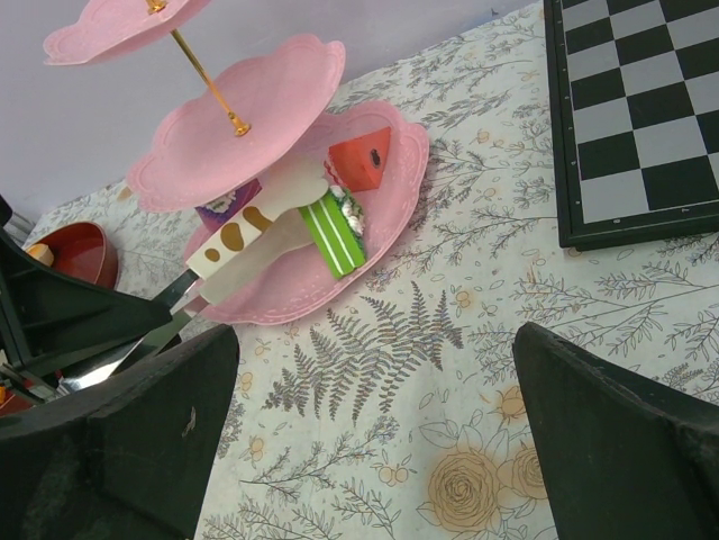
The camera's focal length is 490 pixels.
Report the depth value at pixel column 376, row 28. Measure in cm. Close to 54.3 cm.
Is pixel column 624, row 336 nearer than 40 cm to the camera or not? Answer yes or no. Yes
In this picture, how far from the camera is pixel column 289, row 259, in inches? I'd say 17.4 in.
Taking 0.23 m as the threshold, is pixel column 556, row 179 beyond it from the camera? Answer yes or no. Yes
